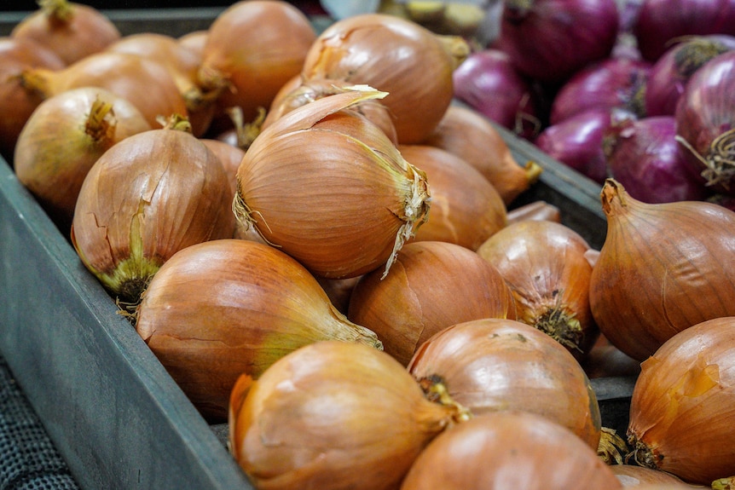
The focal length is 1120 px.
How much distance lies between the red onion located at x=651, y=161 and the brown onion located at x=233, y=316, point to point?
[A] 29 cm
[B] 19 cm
A
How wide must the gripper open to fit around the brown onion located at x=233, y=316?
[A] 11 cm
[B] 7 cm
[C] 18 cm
B
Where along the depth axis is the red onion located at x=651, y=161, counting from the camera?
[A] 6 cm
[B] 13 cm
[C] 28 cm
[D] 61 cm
D
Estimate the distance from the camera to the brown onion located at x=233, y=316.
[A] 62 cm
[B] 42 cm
B
